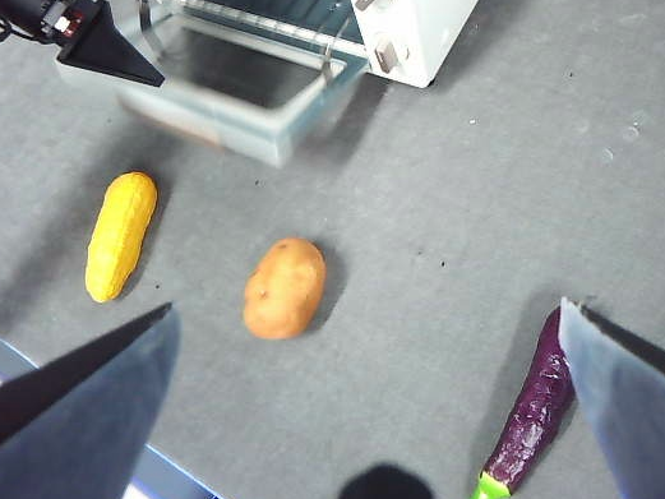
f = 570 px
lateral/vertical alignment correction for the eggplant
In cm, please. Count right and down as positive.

+12.5, +20.7

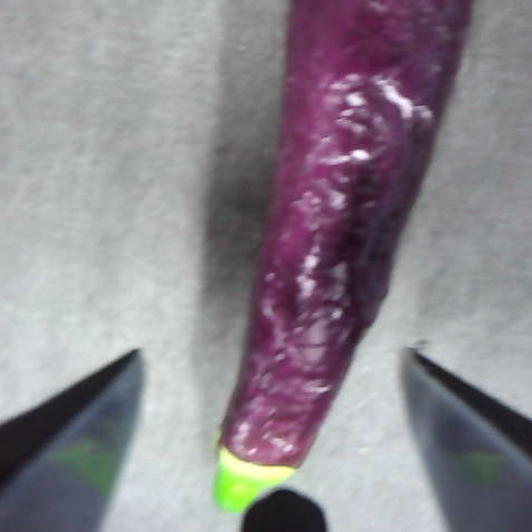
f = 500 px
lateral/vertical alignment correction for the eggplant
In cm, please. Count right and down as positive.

+2.1, -7.3

